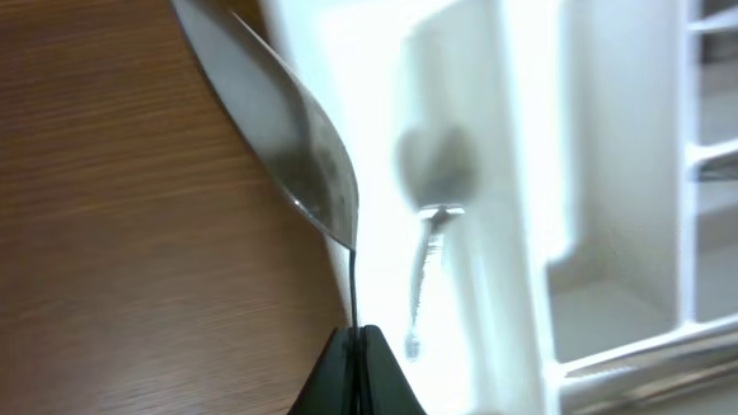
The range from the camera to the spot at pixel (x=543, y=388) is 226 millimetres.
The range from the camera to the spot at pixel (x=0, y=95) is 193 millimetres.
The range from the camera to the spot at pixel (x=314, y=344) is 254 millimetres.
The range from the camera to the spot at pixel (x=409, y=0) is 170 millimetres.
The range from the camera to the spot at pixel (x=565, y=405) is 290 millimetres.
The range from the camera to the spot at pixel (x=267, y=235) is 230 millimetres.
